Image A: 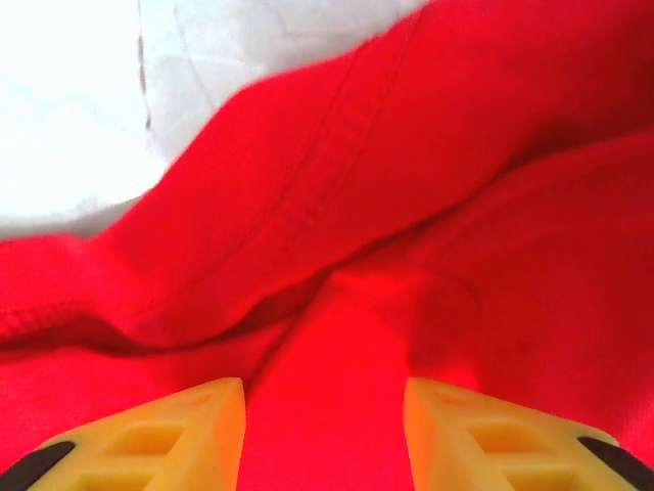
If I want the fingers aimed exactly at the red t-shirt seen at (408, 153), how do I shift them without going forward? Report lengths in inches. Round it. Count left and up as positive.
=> [-1, +2]
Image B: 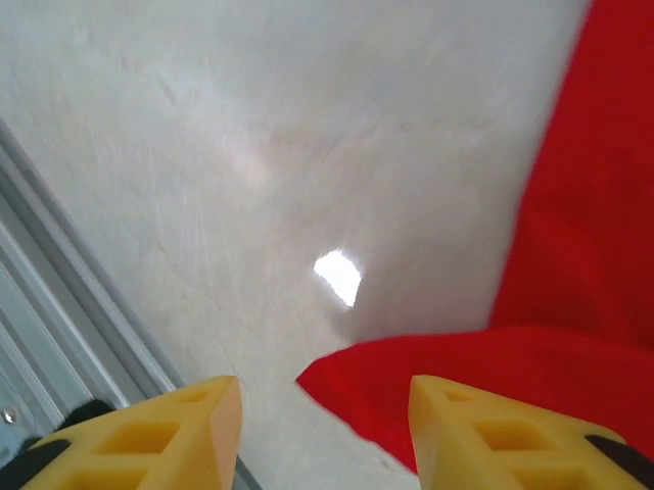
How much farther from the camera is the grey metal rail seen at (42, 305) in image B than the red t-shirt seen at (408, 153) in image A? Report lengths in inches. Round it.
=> 5
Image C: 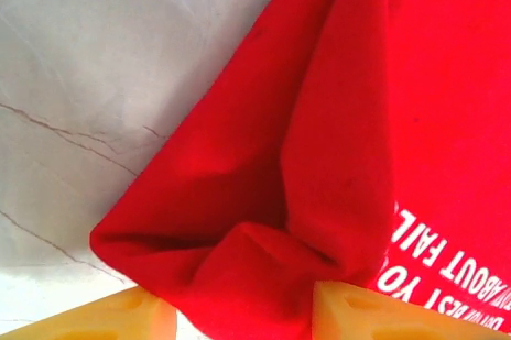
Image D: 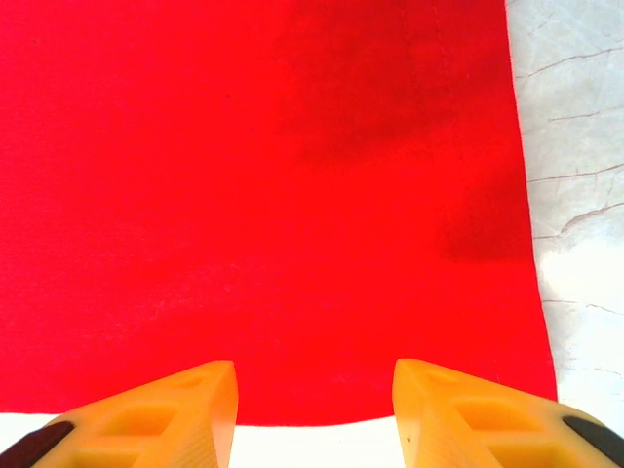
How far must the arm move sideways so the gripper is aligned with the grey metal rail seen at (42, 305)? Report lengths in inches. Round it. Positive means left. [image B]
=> +5
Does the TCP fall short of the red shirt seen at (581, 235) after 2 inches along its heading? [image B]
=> nope
